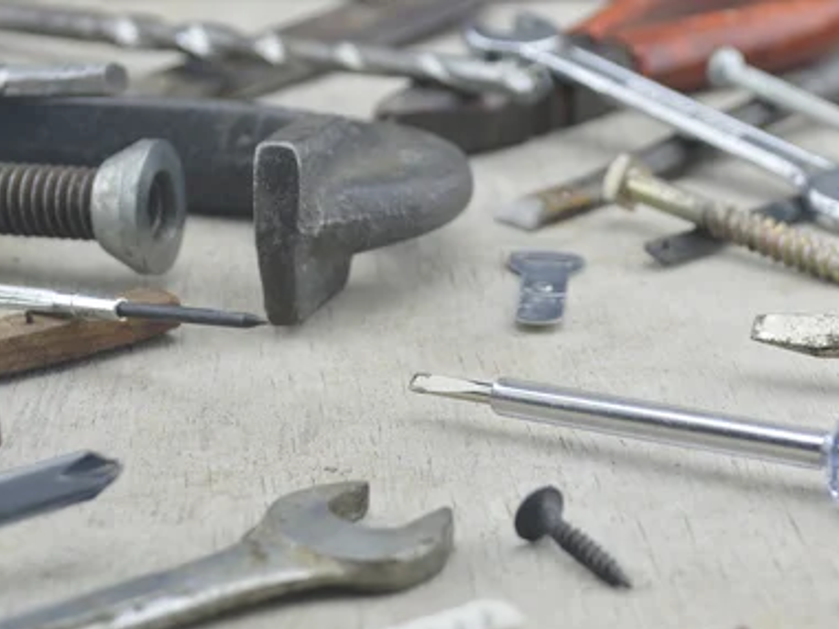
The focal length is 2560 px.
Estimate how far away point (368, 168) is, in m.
0.423
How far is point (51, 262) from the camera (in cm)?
44.5
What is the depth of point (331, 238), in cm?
41.0
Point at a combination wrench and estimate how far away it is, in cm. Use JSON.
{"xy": [721, 133], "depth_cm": 48.7}
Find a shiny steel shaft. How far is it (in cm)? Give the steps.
Location: (637, 418)
Opposite edges: (412, 379), (822, 449)
Span in the image = √((822 − 412)² + (449 − 379)²) = 416 px
True span ≈ 6.0 cm
Depth = focal length × true span / span in the image = 2560 × 6.0 / 416 = 36.9 cm
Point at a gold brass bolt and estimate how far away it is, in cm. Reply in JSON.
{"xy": [734, 225], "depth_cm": 44.5}
